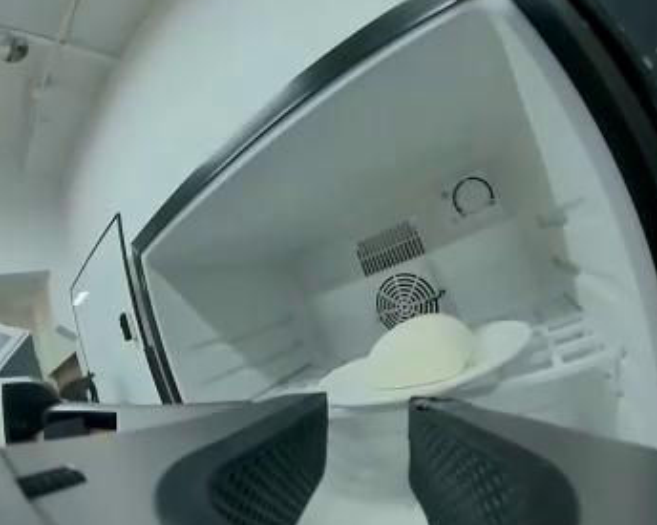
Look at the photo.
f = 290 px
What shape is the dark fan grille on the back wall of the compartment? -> Round
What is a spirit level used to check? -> Whether a surface is level
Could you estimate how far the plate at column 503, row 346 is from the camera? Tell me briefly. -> I'd say 6.1 inches.
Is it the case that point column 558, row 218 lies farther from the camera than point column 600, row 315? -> yes
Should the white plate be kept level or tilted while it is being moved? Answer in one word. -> Level
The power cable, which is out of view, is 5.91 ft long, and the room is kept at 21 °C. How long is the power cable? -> 5.91 ft
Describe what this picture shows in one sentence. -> A gripper with two dark textured fingers is in front of an open white compartment that holds a pale rounded object on a white plate.
